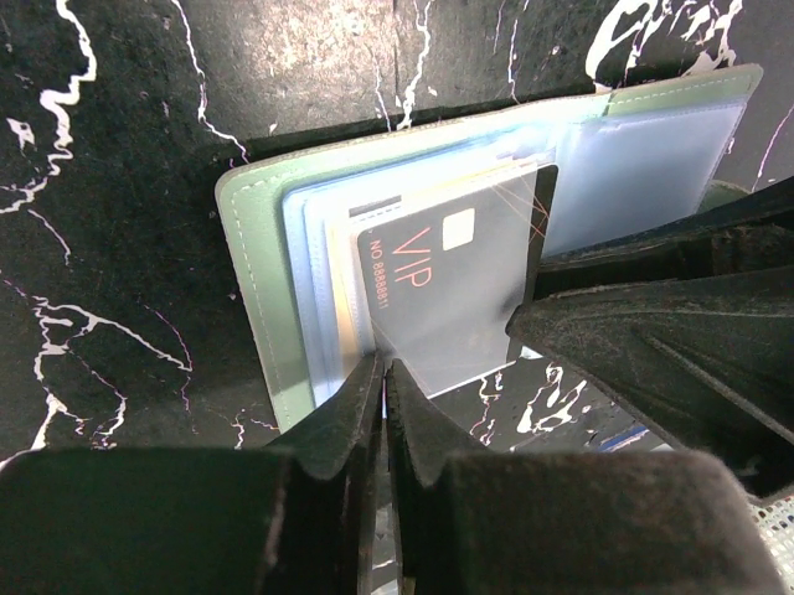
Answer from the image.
Query: side-to-side offset of the grey credit card from fingertips
I need it in cm.
Result: 1.7 to the right
Query: How far in front of the tool tip does the grey credit card sit along the gripper's pointing direction, ignoring sideways offset, in cm?
Result: 0.9
